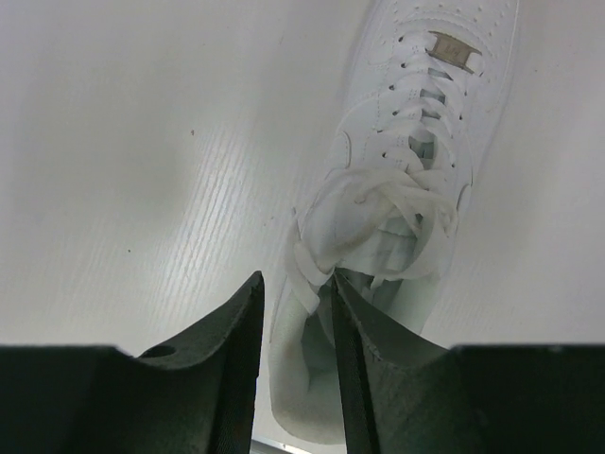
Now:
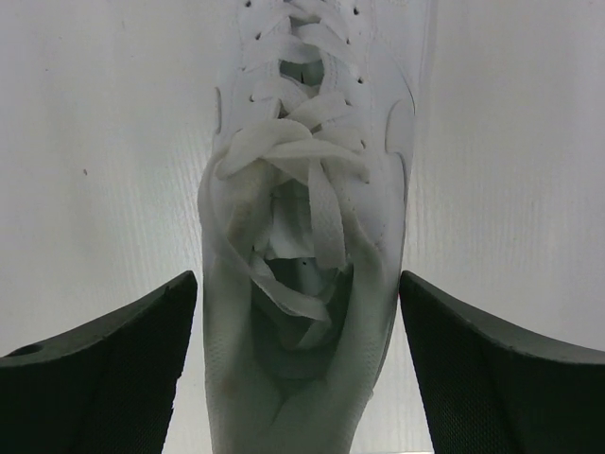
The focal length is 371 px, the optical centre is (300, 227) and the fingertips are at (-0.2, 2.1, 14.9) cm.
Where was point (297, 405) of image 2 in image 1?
[320, 383]
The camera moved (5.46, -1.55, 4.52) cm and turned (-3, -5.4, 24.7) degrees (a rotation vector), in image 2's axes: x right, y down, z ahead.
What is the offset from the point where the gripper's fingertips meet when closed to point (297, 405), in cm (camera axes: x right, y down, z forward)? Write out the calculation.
Match in image 1: (320, 383)
Lens distortion: small
Without the rotation = (320, 383) rotated by (3, 5.4, -24.7) degrees = (413, 334)
Disparity in x = 413 - 297 = 116 px
Pixels from centre = 413 - 300 = 113 px
Depth = (focal length * move right - pixels from centre * move ahead) / disparity = (371 * 5.46 - 113 * 4.52) / 116 = (2025.66 - 510.76) / 116 = 1514.9 / 116 = 13.1 cm
Right of the camera = (x - centre x) * depth / focal length = (297 - 300) * 13.1 / 371 = -0.1 cm
Down from the camera = (y - centre y) * depth / focal length = (405 - 227) * 13.1 / 371 = 6.3 cm
Offset = (right, down, depth) - fingertips = (-0.1, 6.3, 13.1) - (-0.2, 2.1, 14.9) = (0.1, 4.2, -1.8) cm
Between the fingers? maybe
